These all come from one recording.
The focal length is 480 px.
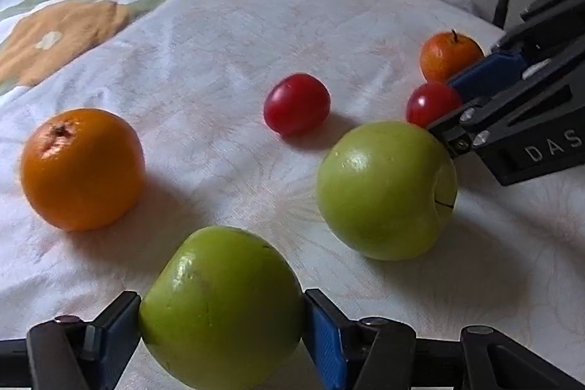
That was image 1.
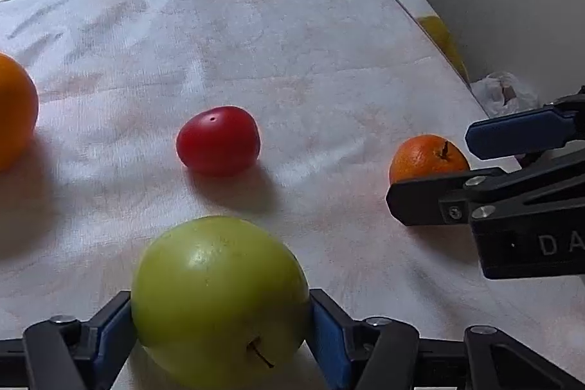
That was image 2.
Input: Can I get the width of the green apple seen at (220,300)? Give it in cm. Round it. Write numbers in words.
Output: five centimetres
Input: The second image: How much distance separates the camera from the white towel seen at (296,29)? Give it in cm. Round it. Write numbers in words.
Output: twenty-eight centimetres
